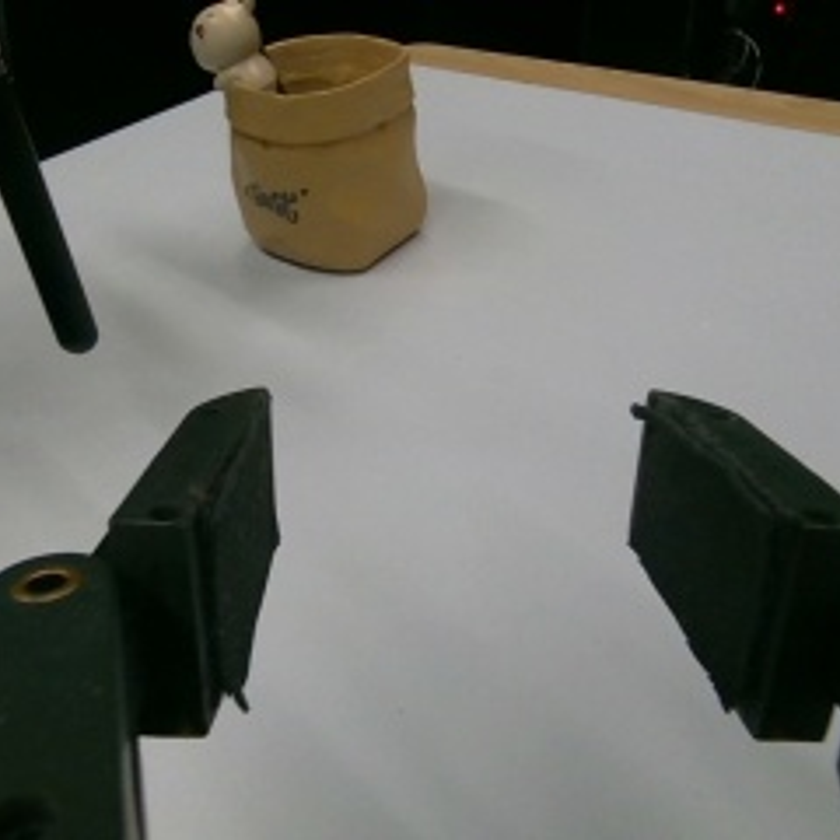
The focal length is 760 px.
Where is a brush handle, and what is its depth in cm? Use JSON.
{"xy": [36, 225], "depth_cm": 19.6}
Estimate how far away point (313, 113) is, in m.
0.281
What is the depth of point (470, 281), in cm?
30.6
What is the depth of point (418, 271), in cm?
31.8
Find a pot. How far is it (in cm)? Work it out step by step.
Pixel: (334, 159)
Edges: (231, 167), (415, 143)
Span in pixels = sqrt((415 - 231)**2 + (167 - 143)**2) = 186 px
True span ~ 7.8 cm
Distance = focal length * true span / span in pixels = 760 * 7.8 / 186 = 31.9 cm
